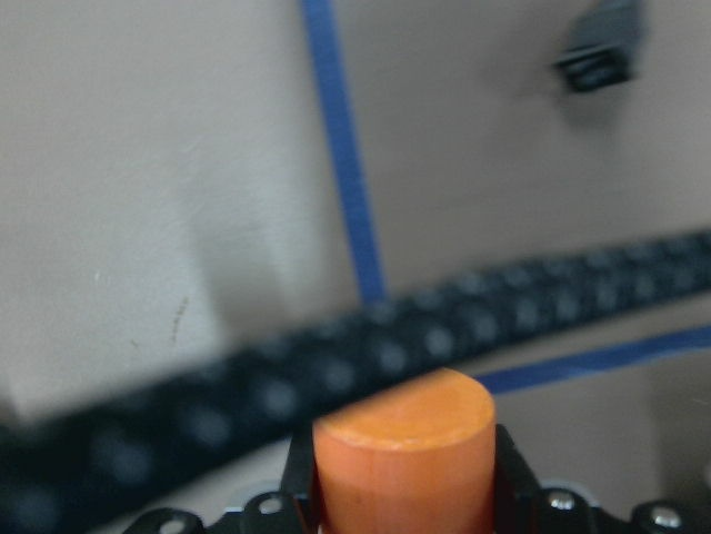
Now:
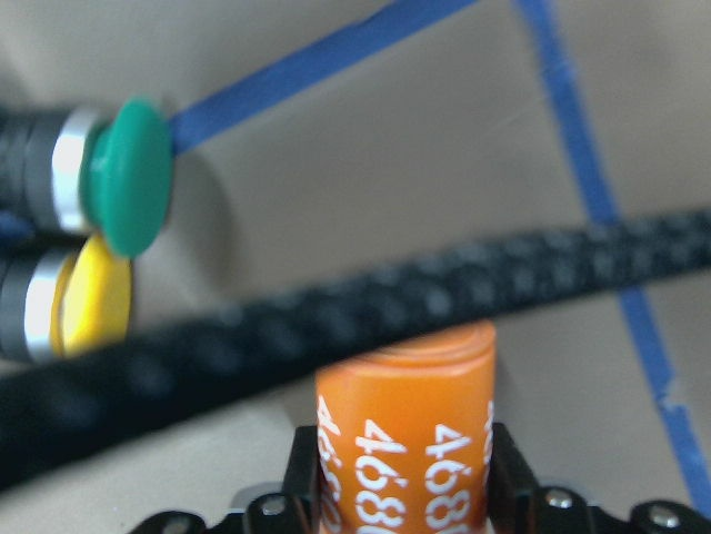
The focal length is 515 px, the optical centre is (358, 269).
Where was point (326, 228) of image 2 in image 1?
out of view
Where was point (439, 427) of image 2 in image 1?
out of view
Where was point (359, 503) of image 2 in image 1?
moved
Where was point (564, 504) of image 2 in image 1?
on the gripper
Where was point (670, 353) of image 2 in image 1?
out of view
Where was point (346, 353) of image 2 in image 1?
moved
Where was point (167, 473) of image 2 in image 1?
out of view
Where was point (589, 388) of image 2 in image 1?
out of view
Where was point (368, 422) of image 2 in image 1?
out of view
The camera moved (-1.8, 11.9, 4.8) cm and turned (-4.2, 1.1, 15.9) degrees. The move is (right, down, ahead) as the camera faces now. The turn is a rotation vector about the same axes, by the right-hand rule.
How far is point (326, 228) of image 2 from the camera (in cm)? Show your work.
In image 1: out of view, so can't triangulate
Estimated depth ≈ 16.0 cm
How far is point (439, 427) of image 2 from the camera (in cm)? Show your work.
In image 1: out of view, so can't triangulate
Estimated depth ≈ 11.6 cm
